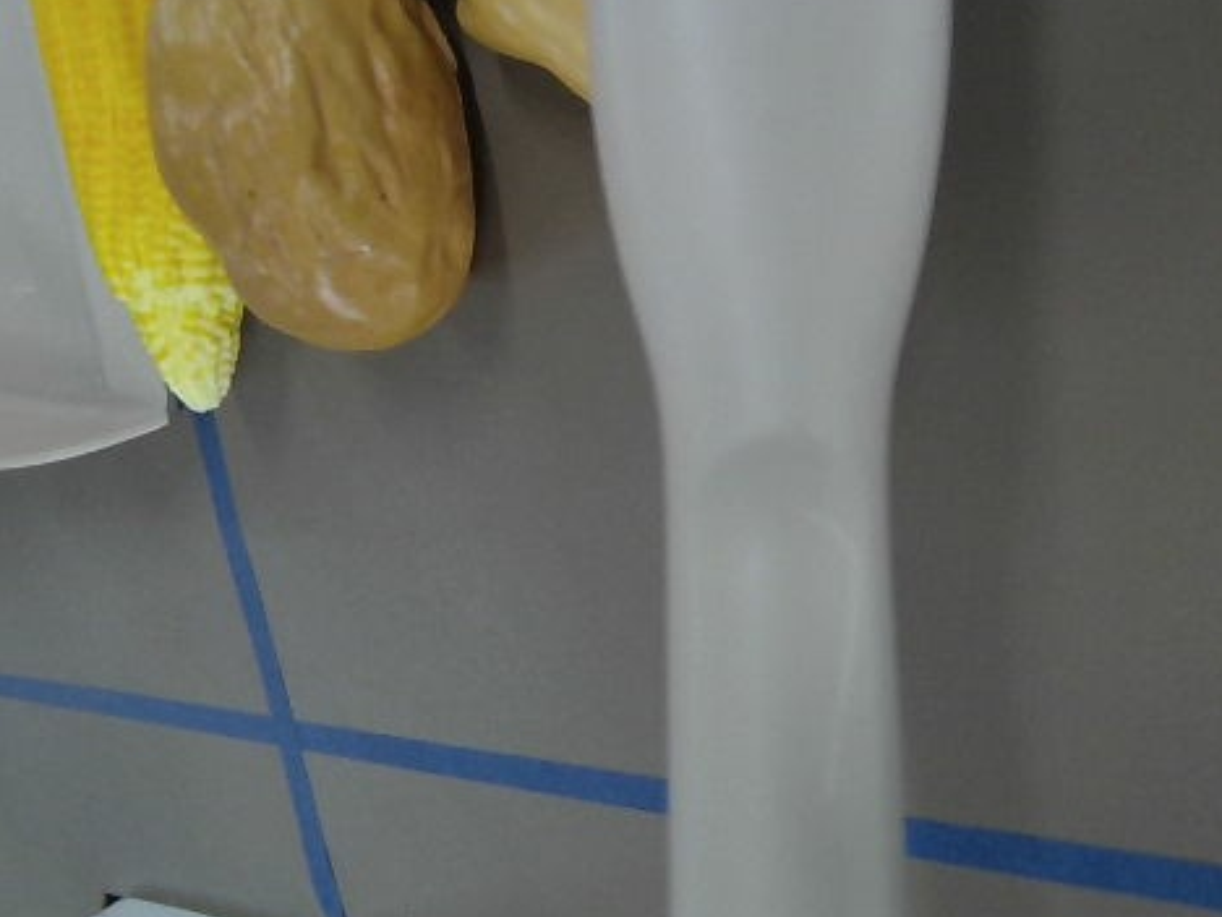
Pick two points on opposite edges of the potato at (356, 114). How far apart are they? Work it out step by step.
Real size ≈ 6.3 cm
Endpoints: (182, 202), (455, 66)
Size in the image = √((455 − 182)² + (202 − 66)²) = 305 px
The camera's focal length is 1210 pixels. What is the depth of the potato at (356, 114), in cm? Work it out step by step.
Distance = focal length × real size ÷ size in the image = 1210 × 6.3 ÷ 305 = 25.0 cm
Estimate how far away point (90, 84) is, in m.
0.27
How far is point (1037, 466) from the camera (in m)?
0.23
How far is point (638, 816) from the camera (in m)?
0.30
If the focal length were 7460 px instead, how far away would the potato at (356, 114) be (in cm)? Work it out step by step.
Distance = focal length × real size ÷ size in the image = 7460 × 6.3 ÷ 305 = 154.1 cm
